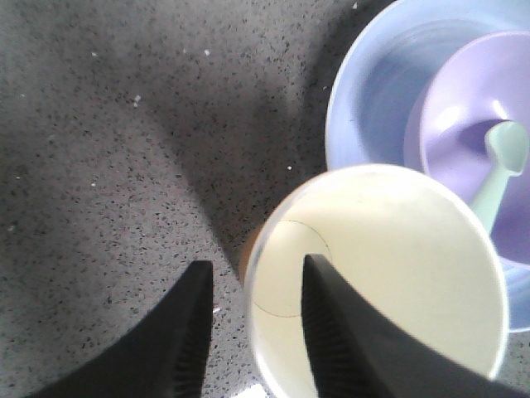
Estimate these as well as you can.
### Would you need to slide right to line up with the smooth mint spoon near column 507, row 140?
Yes

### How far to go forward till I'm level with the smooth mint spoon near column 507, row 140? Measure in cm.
Approximately 16.3cm

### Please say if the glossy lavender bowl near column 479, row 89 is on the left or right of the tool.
Right

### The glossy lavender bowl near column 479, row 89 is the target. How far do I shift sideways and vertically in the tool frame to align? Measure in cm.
Right 15.4cm; up 2.8cm

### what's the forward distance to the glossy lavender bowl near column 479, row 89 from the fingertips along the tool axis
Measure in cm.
Approximately 17.8cm

